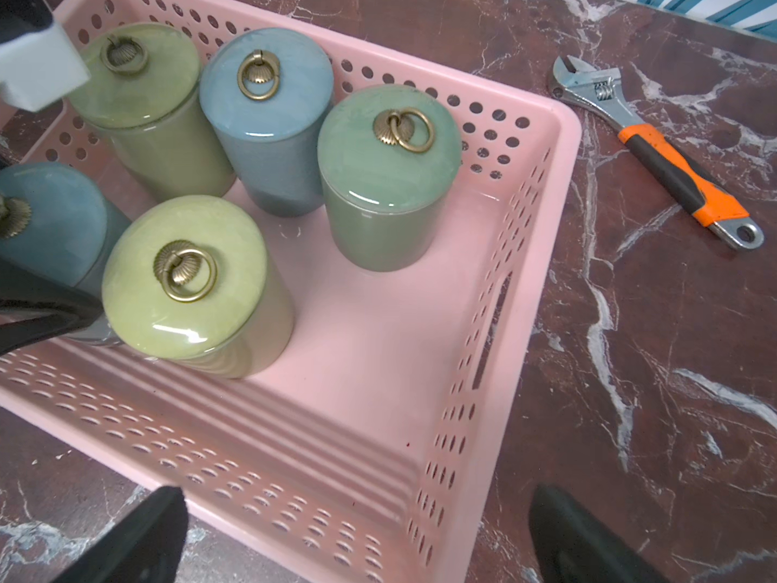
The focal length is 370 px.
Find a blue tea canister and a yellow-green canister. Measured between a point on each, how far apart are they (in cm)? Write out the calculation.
Blue tea canister: pixel (65, 212), depth ≈ 18.2 cm
Yellow-green canister: pixel (182, 291), depth ≈ 16.3 cm
Gap across the image ≈ 7.6 cm
Depth gap = 18.2 - 16.3 = 1.9 cm
Straight-line distance = sqrt(gap across the image^2 + depth gap^2) = sqrt(7.6^2 + 1.9^2) = 7.8 cm
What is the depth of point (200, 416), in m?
0.24
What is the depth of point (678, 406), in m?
0.24
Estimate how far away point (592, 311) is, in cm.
25.9
